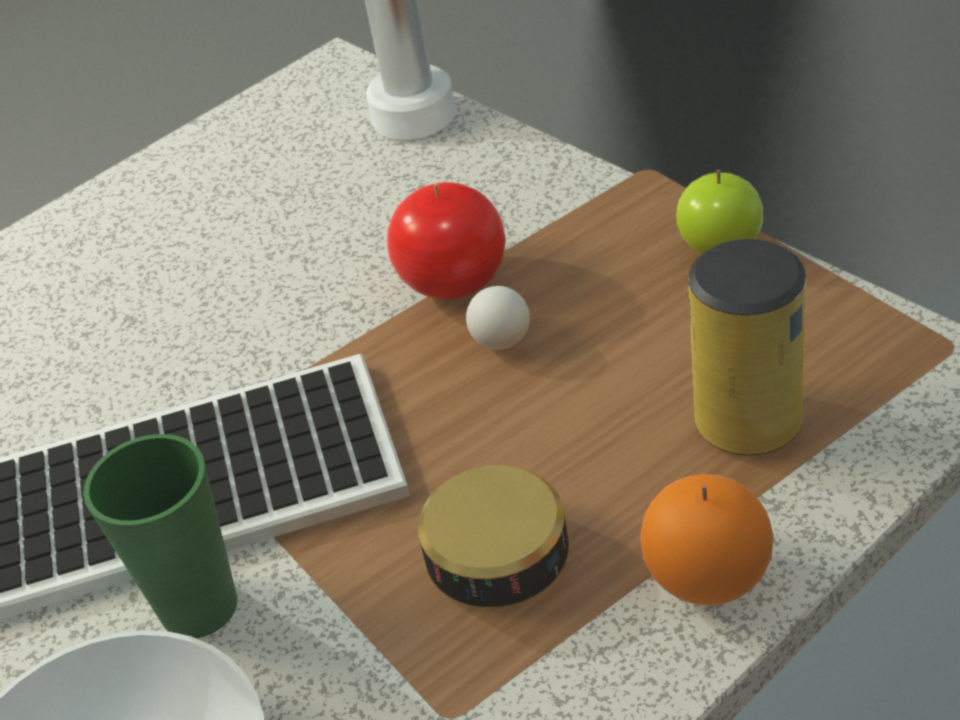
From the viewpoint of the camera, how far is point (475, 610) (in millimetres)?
825

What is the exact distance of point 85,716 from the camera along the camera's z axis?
2.591ft

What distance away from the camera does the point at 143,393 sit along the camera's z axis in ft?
3.286

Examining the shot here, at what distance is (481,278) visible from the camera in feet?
3.283

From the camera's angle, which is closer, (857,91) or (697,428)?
(697,428)

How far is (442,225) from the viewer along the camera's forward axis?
3.212ft

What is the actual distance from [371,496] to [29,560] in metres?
0.211

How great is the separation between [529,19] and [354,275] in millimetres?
1619

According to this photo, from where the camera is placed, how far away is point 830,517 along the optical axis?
2.757 ft

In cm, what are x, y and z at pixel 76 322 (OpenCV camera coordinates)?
(-29.8, -2.8, 107.0)

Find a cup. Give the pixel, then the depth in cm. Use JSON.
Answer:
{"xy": [169, 540], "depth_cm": 77.0}

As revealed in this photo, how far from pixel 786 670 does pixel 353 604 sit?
804mm

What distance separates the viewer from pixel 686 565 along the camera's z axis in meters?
0.767

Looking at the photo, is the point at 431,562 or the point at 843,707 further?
the point at 843,707

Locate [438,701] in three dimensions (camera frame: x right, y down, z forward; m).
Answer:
(-0.022, 0.185, 0.783)

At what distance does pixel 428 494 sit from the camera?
0.896 metres

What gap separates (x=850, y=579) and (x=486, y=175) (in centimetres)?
46.6

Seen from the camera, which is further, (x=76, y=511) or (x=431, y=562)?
(x=76, y=511)
